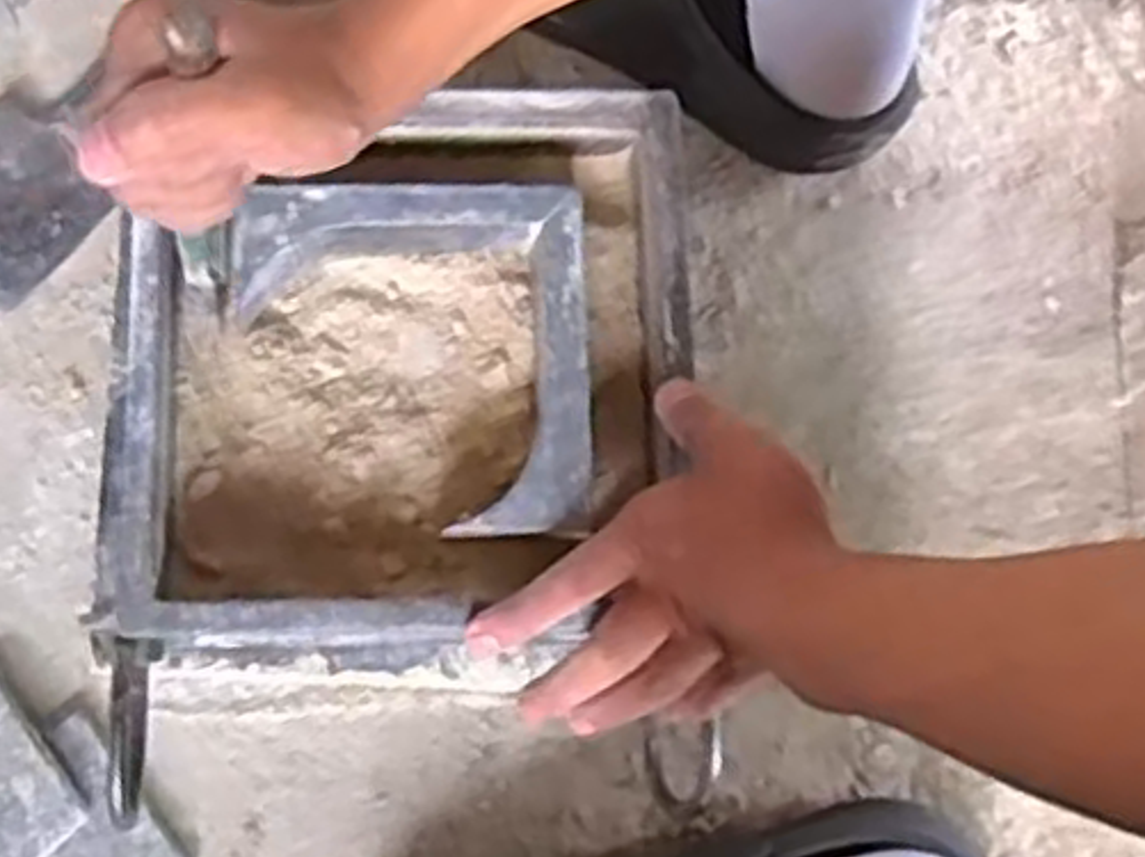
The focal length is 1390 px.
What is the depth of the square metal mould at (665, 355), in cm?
57.5
